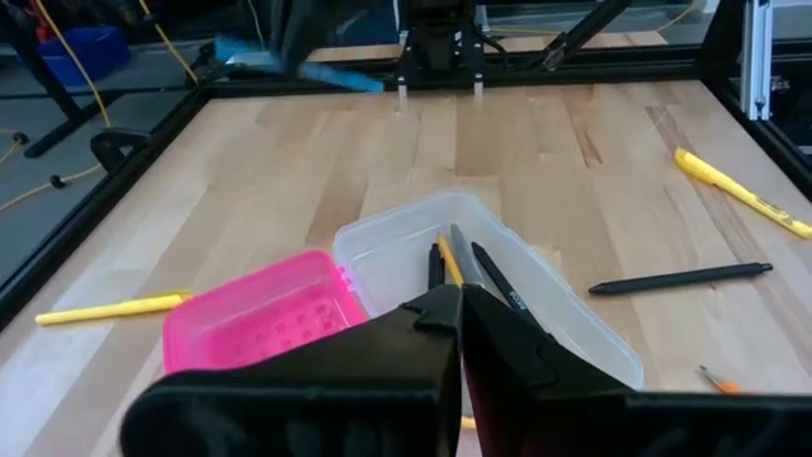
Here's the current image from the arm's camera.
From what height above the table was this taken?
27.3 cm.
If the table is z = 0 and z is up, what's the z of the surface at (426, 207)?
2.8 cm.
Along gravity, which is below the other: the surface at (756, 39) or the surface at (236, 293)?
The surface at (236, 293).
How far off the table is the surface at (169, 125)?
1.6 cm.
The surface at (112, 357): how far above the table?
0.0 cm.
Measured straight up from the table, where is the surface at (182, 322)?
2.7 cm.
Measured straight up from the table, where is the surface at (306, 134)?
0.0 cm.
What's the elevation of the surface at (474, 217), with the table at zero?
2.1 cm.
